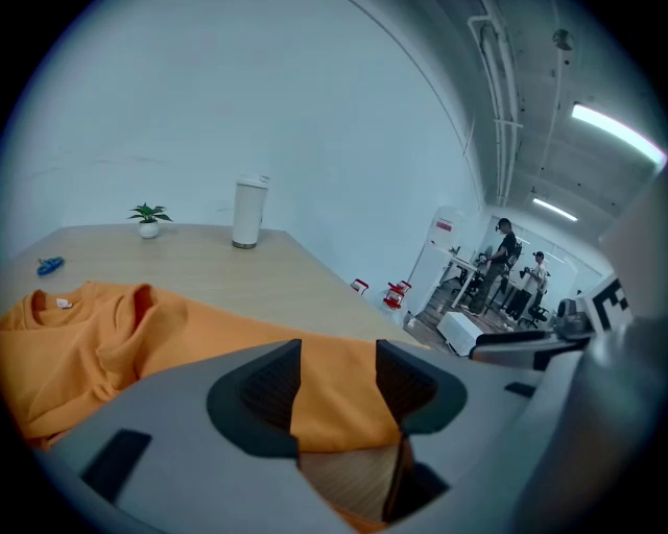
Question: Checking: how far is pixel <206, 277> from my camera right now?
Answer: 23.6 cm from the camera.

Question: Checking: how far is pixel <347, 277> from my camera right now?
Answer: 110.5 cm from the camera.

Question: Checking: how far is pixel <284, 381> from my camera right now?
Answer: 7.2 cm from the camera.

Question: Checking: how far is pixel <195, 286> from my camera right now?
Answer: 20.9 cm from the camera.

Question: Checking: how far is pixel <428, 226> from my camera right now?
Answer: 154.3 cm from the camera.

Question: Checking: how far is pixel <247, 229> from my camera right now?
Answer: 37.8 cm from the camera.

